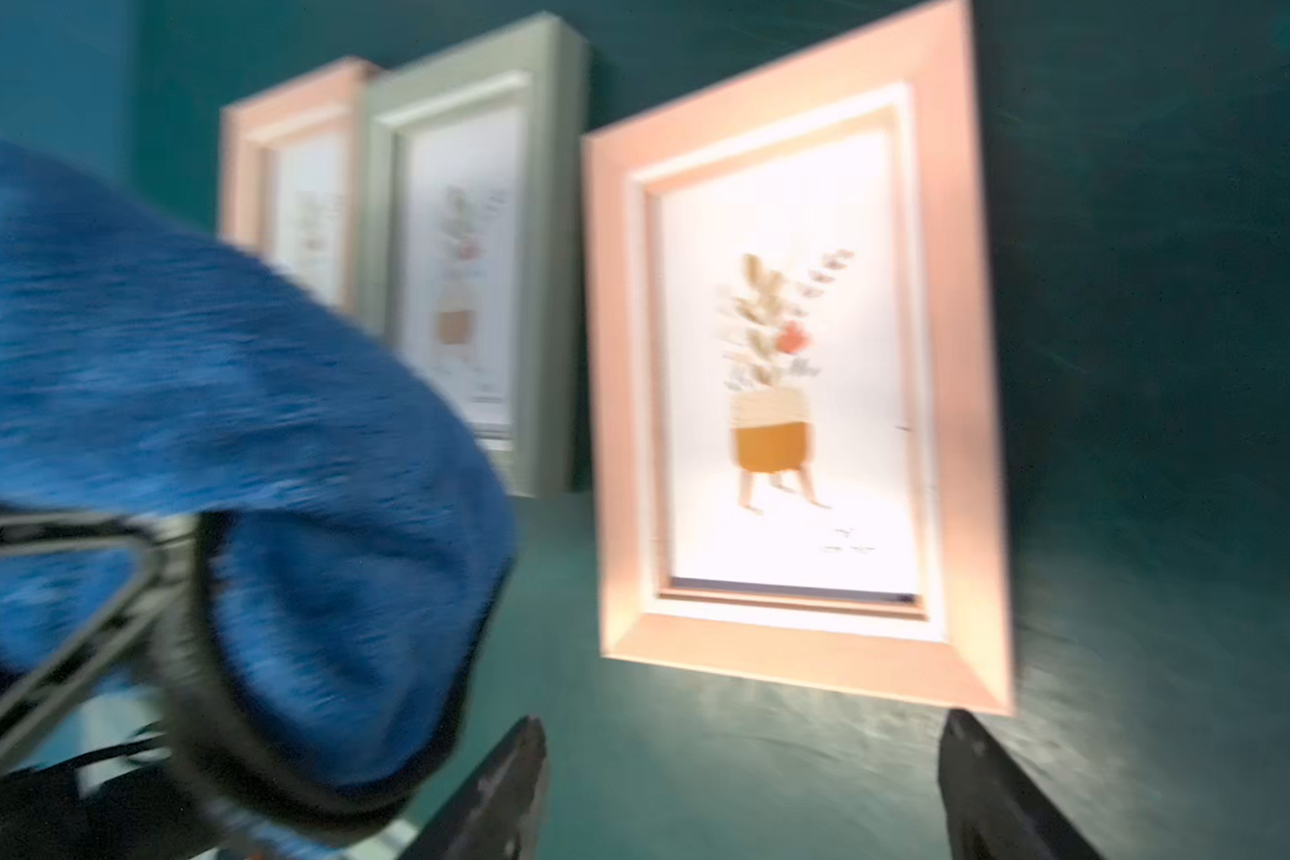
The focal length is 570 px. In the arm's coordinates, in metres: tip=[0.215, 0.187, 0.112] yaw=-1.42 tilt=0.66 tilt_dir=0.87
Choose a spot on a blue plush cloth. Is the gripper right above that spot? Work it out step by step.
Blue plush cloth: pixel (138, 379)
Going straight down, the gripper lands at: (869, 629)
Error right in the image: about -0.113 m
Error up in the image: about 0.065 m
Image right, in the arm's axes = (cos(yaw), sin(yaw)) = (cos(-1.42), sin(-1.42)) = (0.150, -0.989)
Image up, in the arm's axes = (-sin(yaw), cos(yaw)) = (0.989, 0.150)
Move = error right * image right + error up * image up = -0.113 * (0.150, -0.989) + 0.065 * (0.989, 0.150) = (0.047, 0.122) m
Target = tip + move = (0.215, 0.187) + (0.047, 0.122) = (0.262, 0.309) m
Distance to move = sqrt(0.047^2 + 0.122^2) = 0.131 m
Lined up (within 0.02 m)? 0.131 >= 0.02, so no
